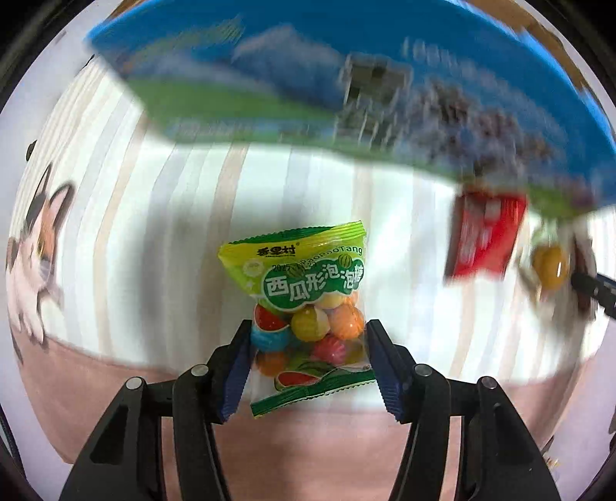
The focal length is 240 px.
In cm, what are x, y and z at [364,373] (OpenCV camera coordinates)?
(2.6, 4.9, 9.6)

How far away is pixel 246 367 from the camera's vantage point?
9.1 centimetres

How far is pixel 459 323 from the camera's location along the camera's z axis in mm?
131

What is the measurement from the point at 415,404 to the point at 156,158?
8.27 inches

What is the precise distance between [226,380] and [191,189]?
0.122 m

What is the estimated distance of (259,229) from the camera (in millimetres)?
134

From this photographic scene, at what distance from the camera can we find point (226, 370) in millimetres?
74

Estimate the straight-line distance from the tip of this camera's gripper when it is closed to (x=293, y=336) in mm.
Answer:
37

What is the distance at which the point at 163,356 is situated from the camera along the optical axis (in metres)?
0.131

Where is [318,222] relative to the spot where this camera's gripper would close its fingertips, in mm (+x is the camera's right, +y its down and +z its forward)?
(6, -58, 4)

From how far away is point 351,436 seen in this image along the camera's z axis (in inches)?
5.03

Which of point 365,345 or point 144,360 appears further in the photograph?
point 144,360

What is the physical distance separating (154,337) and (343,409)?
0.135m

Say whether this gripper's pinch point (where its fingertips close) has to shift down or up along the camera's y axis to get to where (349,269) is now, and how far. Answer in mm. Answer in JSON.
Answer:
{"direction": "up", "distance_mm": 32}

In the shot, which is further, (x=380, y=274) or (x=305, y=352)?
(x=380, y=274)

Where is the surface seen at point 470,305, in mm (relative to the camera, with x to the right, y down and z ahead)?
(111, 29, 131)

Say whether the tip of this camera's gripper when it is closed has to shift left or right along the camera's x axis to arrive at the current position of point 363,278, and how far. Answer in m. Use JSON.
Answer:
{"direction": "right", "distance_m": 0.032}

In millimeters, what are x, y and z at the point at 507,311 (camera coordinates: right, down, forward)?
(152, 37, 129)

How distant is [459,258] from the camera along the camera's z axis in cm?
13.3

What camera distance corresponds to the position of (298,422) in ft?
0.419

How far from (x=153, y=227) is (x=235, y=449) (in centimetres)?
16.4

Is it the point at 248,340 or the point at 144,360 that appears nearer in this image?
the point at 248,340

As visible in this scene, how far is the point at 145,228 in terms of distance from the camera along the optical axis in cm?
13.5

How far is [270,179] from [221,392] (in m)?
0.118

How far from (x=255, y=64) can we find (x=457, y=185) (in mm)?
158
